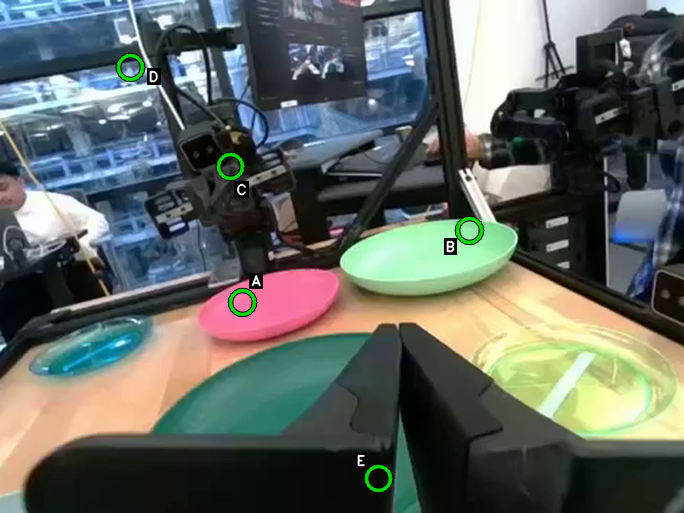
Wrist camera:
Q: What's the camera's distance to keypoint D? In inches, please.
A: approximately 115.5 inches
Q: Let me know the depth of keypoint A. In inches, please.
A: approximately 26.2 inches
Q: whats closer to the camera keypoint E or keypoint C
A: keypoint E
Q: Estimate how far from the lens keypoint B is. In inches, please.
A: approximately 28.0 inches
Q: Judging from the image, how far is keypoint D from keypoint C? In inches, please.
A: approximately 112.6 inches
